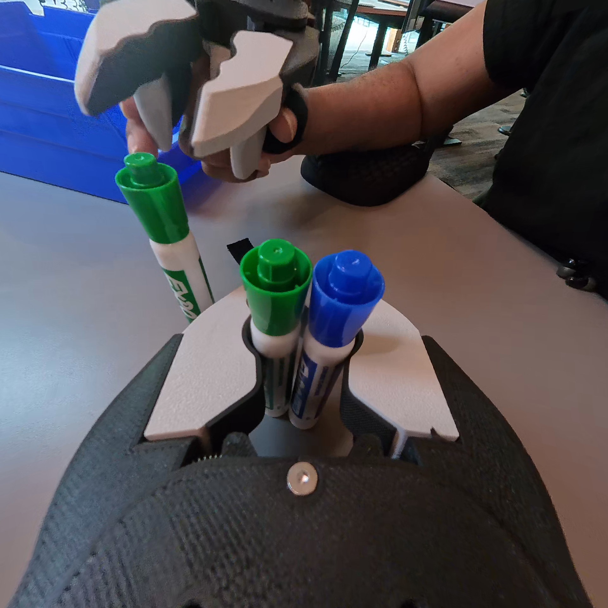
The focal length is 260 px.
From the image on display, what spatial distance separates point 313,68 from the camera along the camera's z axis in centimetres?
13.8

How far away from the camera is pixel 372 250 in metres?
0.253

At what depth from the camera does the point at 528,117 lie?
264 millimetres

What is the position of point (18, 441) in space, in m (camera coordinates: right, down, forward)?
(-0.149, 0.072, 0.133)

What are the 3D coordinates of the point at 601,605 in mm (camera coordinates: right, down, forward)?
(135, 137, 116)

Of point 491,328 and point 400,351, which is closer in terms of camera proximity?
point 400,351

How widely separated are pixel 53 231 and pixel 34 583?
11.11 inches

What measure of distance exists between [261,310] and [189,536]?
4.6 cm

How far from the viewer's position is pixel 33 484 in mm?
123

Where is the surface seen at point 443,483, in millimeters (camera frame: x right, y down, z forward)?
(29, 37, 52)

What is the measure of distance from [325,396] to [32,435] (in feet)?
0.519

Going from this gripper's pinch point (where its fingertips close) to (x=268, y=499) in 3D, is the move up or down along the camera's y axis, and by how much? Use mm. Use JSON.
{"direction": "down", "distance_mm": 45}

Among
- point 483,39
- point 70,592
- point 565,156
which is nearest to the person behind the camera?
point 70,592

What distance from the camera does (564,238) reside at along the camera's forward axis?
0.255 meters

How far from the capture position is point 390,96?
0.996ft

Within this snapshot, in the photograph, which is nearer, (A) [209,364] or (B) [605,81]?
(A) [209,364]

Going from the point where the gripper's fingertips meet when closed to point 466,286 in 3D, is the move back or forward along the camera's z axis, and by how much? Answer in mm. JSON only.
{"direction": "forward", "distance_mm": 89}

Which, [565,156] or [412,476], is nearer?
[412,476]

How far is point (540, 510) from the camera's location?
49 mm

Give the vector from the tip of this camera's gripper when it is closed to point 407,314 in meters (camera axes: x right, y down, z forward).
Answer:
(0.084, 0.017, 0.064)

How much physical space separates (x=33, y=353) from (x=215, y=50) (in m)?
0.215

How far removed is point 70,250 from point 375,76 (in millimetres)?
375

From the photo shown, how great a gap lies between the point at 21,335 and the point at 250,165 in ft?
0.610

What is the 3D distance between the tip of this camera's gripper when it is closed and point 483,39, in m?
0.350

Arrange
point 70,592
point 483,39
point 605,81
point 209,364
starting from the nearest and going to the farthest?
point 70,592, point 209,364, point 605,81, point 483,39

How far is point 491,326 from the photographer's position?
0.208 m

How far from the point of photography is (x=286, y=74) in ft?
0.387
